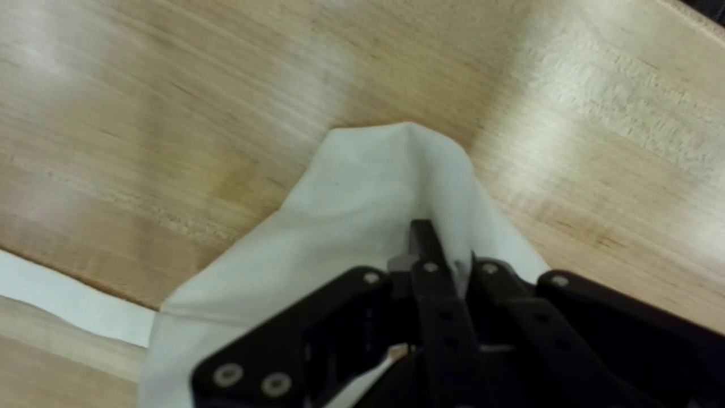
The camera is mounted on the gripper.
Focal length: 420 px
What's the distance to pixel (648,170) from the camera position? 18.6 centimetres
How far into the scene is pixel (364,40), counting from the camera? 16.7 centimetres
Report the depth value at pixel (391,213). 18.6 centimetres
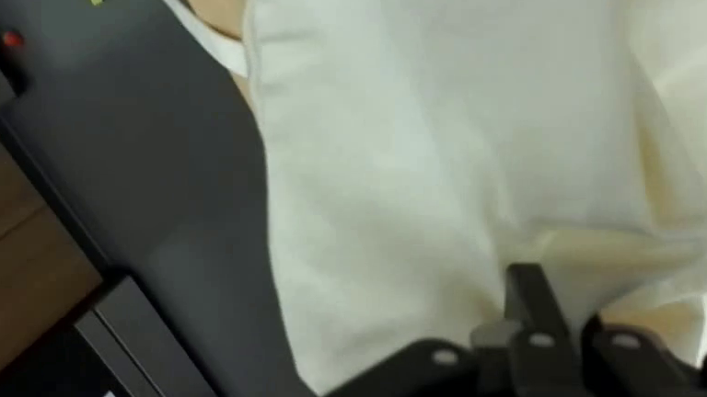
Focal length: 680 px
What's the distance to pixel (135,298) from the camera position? 279.6 centimetres
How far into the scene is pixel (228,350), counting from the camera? 284.9 centimetres
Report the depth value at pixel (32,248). 253.7 centimetres
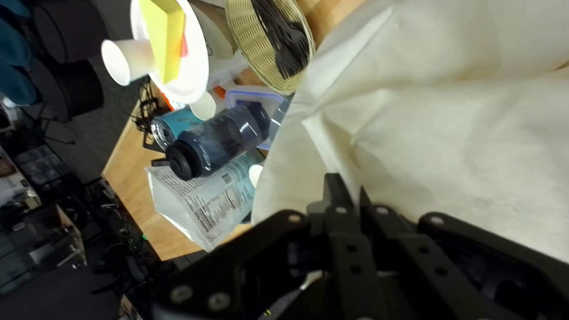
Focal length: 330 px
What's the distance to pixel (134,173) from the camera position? 160.8 centimetres
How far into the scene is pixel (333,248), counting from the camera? 9.6 centimetres
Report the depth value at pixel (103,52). 60.0 centimetres
